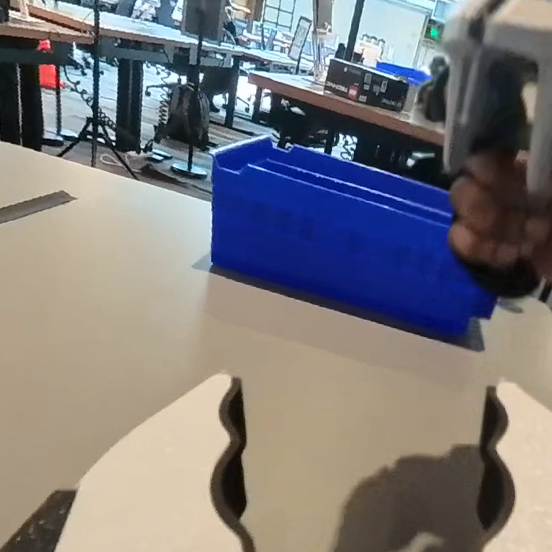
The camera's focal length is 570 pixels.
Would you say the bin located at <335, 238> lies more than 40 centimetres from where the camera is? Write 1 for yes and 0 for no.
1
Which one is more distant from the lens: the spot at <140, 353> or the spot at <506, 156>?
The spot at <140, 353>.
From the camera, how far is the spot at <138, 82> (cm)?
446.8 centimetres.
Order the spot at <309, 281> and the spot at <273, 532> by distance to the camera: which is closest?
The spot at <273, 532>.
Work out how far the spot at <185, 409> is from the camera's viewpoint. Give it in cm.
11.1 centimetres.
